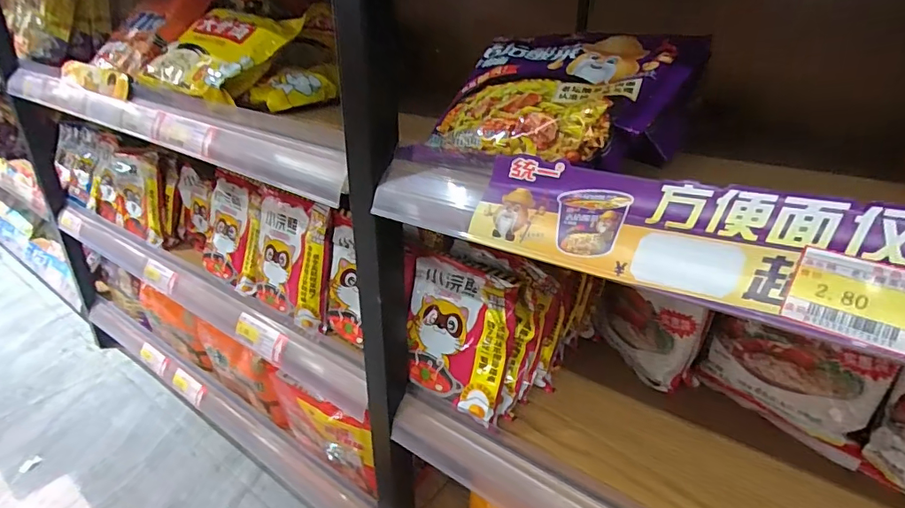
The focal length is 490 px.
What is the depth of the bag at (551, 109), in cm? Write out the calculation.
Edge pixels: (427, 143), (710, 38)
True size ≈ 21.3 cm
Apparent size = sqrt((710 - 427)^2 + (143 - 38)^2) = 302 px
Depth = focal length * true size / apparent size = 490 * 21.3 / 302 = 34.6 cm
